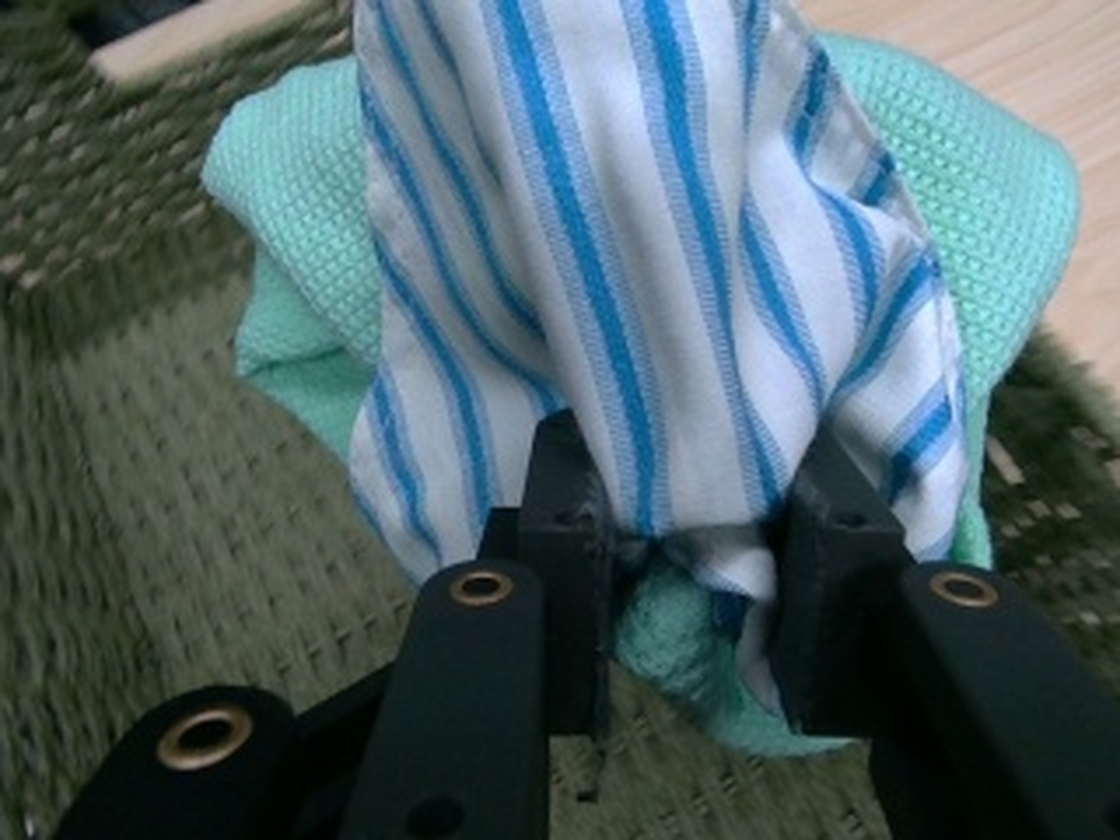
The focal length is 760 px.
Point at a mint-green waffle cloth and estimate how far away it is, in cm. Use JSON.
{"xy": [988, 169], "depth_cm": 10.1}
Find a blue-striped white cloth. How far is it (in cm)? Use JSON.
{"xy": [656, 260], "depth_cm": 7.9}
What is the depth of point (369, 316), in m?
0.113
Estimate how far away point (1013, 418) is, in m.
0.182
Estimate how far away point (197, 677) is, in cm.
25.3
